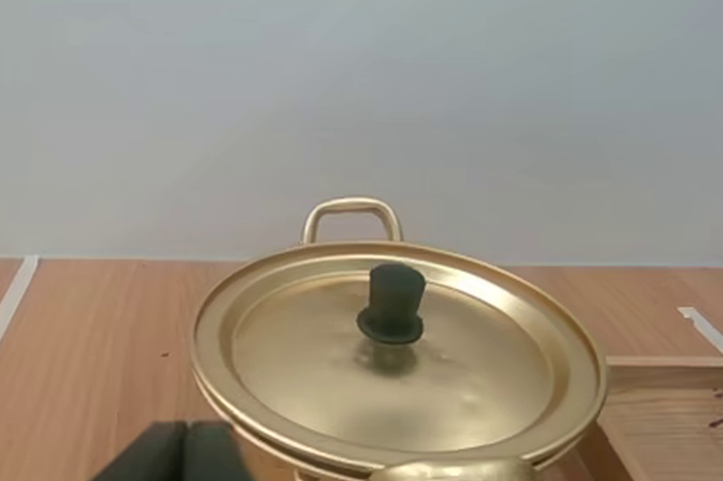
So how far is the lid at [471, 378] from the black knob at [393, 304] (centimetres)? approximately 4.2 cm
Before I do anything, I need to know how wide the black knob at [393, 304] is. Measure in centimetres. approximately 2.1 cm
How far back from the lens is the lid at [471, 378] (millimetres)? approximately 270 mm
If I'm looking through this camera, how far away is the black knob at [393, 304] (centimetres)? approximately 27.8 cm
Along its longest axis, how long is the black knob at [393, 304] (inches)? approximately 1.3 in
